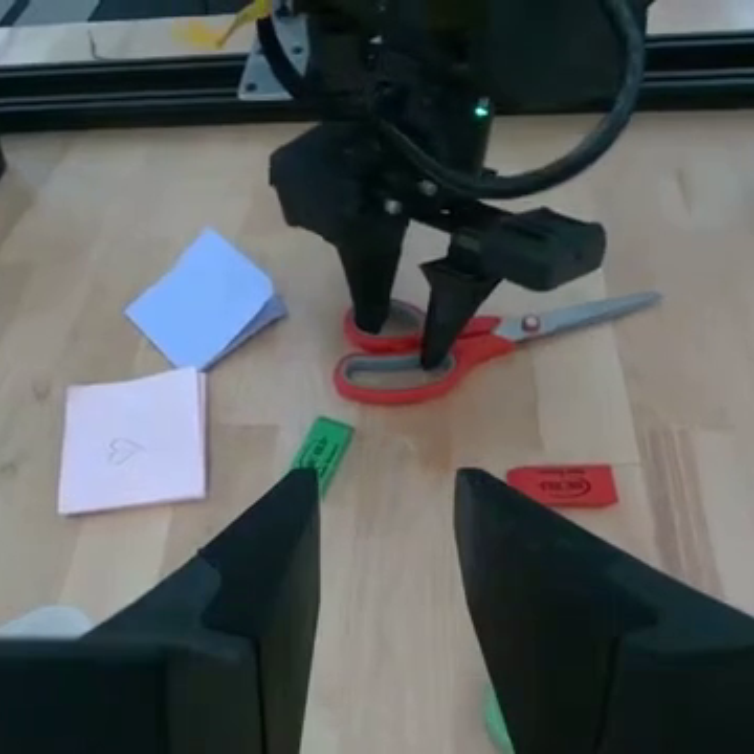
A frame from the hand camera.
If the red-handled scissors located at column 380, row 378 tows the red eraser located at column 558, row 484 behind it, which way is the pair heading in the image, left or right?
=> left
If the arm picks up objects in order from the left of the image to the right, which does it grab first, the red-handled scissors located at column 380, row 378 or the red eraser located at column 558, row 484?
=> the red-handled scissors
